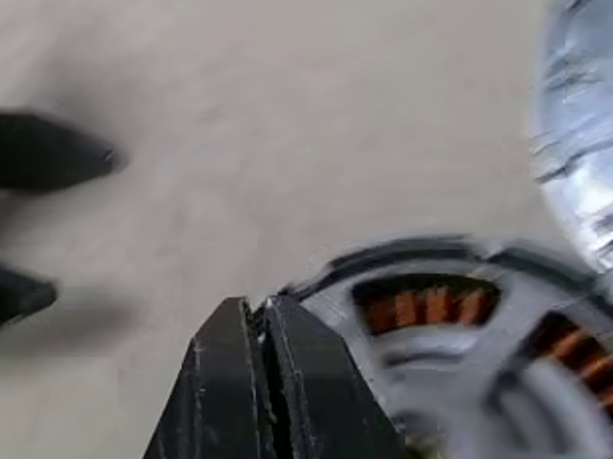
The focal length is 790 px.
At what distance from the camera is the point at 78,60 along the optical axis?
0.31 meters

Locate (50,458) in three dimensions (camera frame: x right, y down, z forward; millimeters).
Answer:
(-69, 62, 206)

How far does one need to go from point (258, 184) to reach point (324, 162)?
21 millimetres

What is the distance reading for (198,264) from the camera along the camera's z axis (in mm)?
228

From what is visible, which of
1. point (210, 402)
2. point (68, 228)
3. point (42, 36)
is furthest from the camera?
point (42, 36)

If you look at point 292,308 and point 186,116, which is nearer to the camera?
point 292,308

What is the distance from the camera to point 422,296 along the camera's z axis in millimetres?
150

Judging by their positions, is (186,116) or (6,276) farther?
(186,116)

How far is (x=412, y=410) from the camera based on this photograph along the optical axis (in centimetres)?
13.9

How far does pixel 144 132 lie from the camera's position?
269mm

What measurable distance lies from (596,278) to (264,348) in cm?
7.8

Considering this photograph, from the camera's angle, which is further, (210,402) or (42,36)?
(42,36)

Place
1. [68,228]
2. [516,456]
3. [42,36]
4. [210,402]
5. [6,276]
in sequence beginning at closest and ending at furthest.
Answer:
1. [210,402]
2. [516,456]
3. [6,276]
4. [68,228]
5. [42,36]

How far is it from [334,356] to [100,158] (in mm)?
185

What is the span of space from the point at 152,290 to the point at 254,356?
0.488 ft

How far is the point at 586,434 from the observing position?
0.432ft

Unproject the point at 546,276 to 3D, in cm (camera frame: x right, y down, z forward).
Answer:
(4.1, 0.8, 14.5)

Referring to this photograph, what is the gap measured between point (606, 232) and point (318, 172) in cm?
10.5

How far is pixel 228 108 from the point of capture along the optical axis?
26.3 centimetres

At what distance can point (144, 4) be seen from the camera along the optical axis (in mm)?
319

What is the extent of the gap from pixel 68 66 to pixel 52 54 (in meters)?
0.02

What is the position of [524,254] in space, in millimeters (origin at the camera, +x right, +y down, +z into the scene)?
(38, 4, 149)

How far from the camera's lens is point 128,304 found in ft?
0.74
